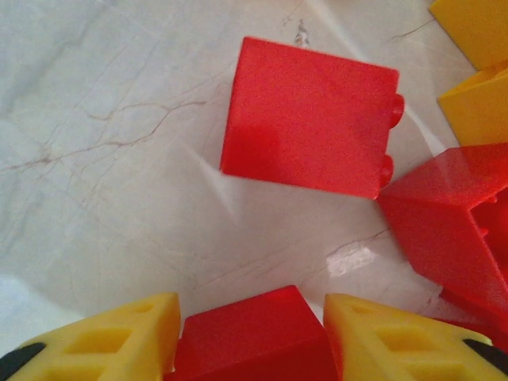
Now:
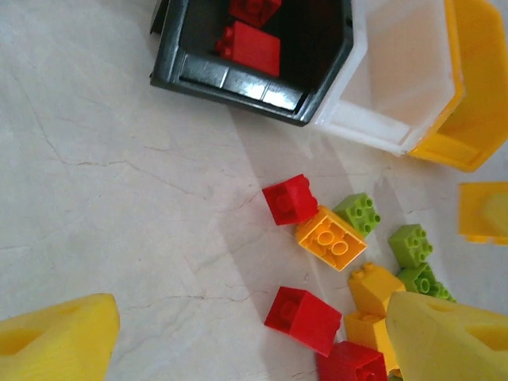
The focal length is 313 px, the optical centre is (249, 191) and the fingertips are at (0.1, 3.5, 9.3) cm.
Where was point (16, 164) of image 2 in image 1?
out of view
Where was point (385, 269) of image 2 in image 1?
out of view
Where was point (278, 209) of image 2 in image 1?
out of view
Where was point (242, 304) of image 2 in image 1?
[148, 145]
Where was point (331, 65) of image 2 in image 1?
out of view
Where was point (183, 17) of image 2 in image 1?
out of view
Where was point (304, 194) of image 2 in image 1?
out of view
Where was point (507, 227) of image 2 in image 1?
out of view
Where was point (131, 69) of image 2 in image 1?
out of view
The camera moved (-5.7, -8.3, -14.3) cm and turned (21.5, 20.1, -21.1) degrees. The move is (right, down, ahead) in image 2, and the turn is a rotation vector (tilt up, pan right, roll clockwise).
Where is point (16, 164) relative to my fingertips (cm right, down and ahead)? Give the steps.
Match in image 1: out of view, so can't triangulate
Depth by eye ~ 17.1 cm
Right of the camera ~ -12.9 cm
Down from the camera ~ -1.5 cm
Offset = (right, down, depth) - fingertips = (-12.9, -1.5, 17.1) - (0.1, 3.5, 9.3) = (-13.0, -5.0, 7.8) cm
If I closed now, would that point be between the fingertips? no
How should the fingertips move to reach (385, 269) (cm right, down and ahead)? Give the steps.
Match in image 1: out of view, so can't triangulate
Depth by eye ~ 27.5 cm
Right of the camera ~ 12.1 cm
Down from the camera ~ 6.9 cm
Offset = (right, down, depth) - fingertips = (12.1, 6.9, 27.5) - (0.1, 3.5, 9.3) = (12.0, 3.4, 18.2) cm
If I closed now, would that point be between the fingertips? no
